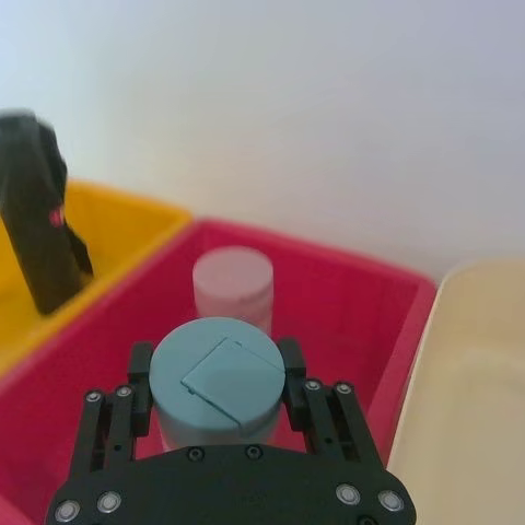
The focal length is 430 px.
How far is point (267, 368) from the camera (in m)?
0.15
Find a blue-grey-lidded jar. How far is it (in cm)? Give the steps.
Pixel: (217, 369)
Edge pixels: (150, 385), (283, 376)
Size in pixels = √((283 − 150)² + (385 − 376)²) = 133 px
Physical size ≈ 4.7 cm
Distance from the camera = focal length × physical size / size in pixels = 430 × 4.7 / 133 = 15.2 cm
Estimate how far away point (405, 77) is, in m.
0.28
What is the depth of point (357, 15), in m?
0.28
